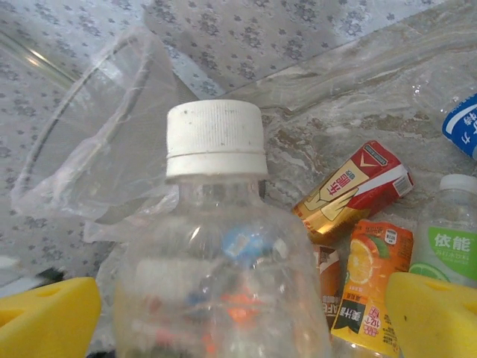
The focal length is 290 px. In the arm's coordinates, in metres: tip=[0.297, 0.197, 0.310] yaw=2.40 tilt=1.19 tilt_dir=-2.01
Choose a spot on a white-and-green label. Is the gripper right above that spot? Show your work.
White-and-green label: pixel (455, 246)
Spot straight below the gripper: below the image
Error right in the image ≈ 0.064 m
Error up in the image ≈ 0.077 m
Image right, in the arm's axes = (cos(yaw), sin(yaw)) = (cos(2.40), sin(2.40)) = (-0.737, 0.675)
Image up, in the arm's axes = (-sin(yaw), cos(yaw)) = (-0.675, -0.737)
Move = error right × image right + error up × image up = 0.064 × (-0.737, 0.675) + 0.077 × (-0.675, -0.737) = (-0.099, -0.014) m
New position = tip + move = (0.297, 0.197) + (-0.099, -0.014) = (0.198, 0.183) m
Length of the move = √((-0.099)² + (-0.014)²) = 0.100 m
Lined up (within 0.02 m)? 0.100 ≥ 0.02, so no
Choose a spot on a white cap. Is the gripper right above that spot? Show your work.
White cap: pixel (460, 182)
Spot straight below the gripper: below the image
Error right in the image ≈ 0.094 m
Error up in the image ≈ 0.142 m
Image right, in the arm's axes = (cos(yaw), sin(yaw)) = (cos(2.40), sin(2.40)) = (-0.737, 0.675)
Image up, in the arm's axes = (-sin(yaw), cos(yaw)) = (-0.675, -0.737)
Move = error right × image right + error up × image up = 0.094 × (-0.737, 0.675) + 0.142 × (-0.675, -0.737) = (-0.165, -0.041) m
New position = tip + move = (0.297, 0.197) + (-0.165, -0.041) = (0.132, 0.156) m
Length of the move = √((-0.165)² + (-0.041)²) = 0.170 m
Lined up (within 0.02 m)? 0.170 ≥ 0.02, so no
